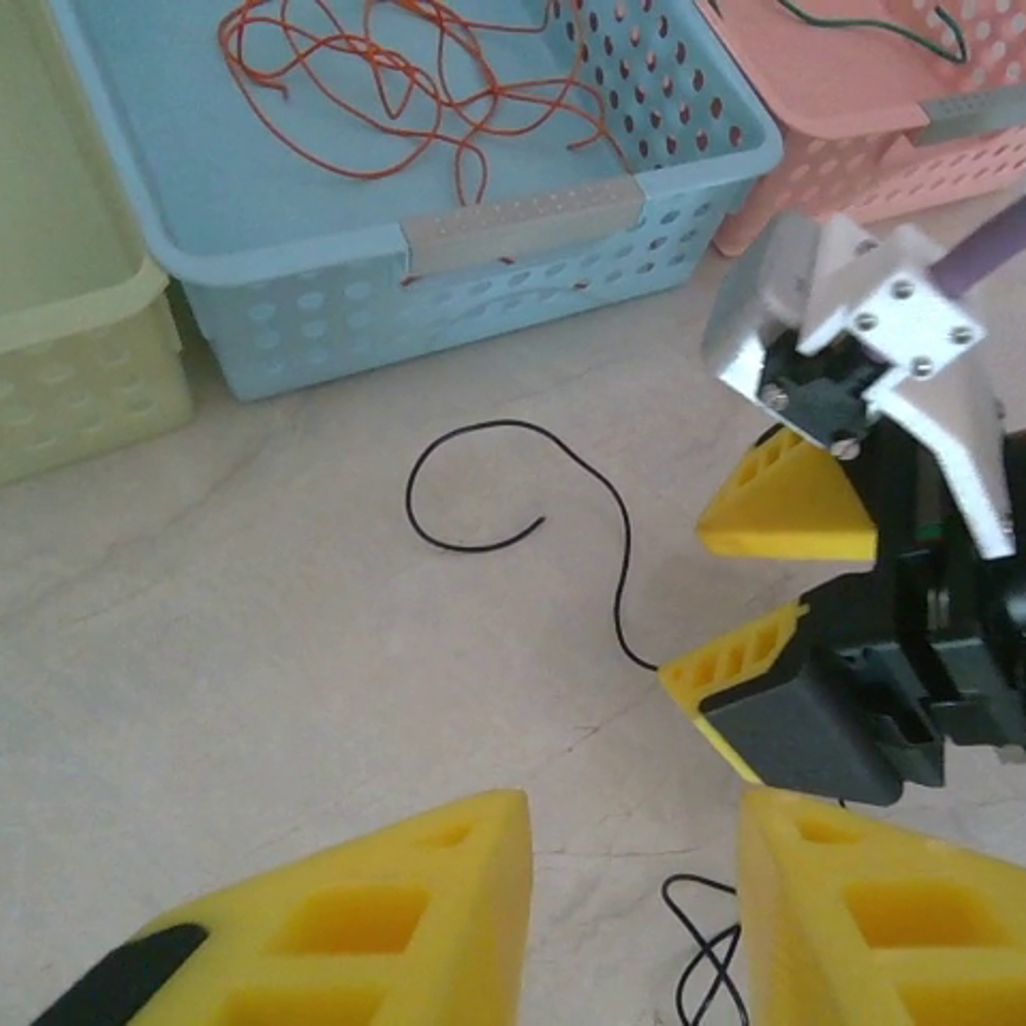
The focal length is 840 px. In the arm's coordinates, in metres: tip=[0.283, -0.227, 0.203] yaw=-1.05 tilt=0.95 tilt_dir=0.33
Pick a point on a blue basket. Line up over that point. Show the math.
Blue basket: pixel (293, 257)
Spot straight below the gripper: (475, 904)
Gap right in the image ≈ -0.070 m
Gap up in the image ≈ 0.155 m
Image right, in the arm's axes = (cos(yaw), sin(yaw)) = (cos(-1.05), sin(-1.05)) = (0.498, -0.867)
Image up, in the arm's axes = (-sin(yaw), cos(yaw)) = (0.867, 0.498)
Move = gap right × image right + gap up × image up = -0.070 × (0.498, -0.867) + 0.155 × (0.867, 0.498) = (0.100, 0.138) m
Target = tip + move = (0.283, -0.227) + (0.100, 0.138) = (0.383, -0.089) m
Length of the move = √(0.100² + 0.138²) = 0.170 m
Lined up to begin with (within 0.02 m)? 0.170 ≥ 0.02, so no
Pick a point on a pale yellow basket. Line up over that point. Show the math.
Pale yellow basket: pixel (67, 340)
Spot straight below the gripper: (475, 904)
Gap right in the image ≈ -0.123 m
Gap up in the image ≈ 0.129 m
Image right, in the arm's axes = (cos(yaw), sin(yaw)) = (cos(-1.05), sin(-1.05)) = (0.498, -0.867)
Image up, in the arm's axes = (-sin(yaw), cos(yaw)) = (0.867, 0.498)
Move = gap right × image right + gap up × image up = -0.123 × (0.498, -0.867) + 0.129 × (0.867, 0.498) = (0.051, 0.171) m
Target = tip + move = (0.283, -0.227) + (0.051, 0.171) = (0.334, -0.056) m
Length of the move = √(0.051² + 0.171²) = 0.178 m
Lined up to begin with (within 0.02 m)? 0.178 ≥ 0.02, so no
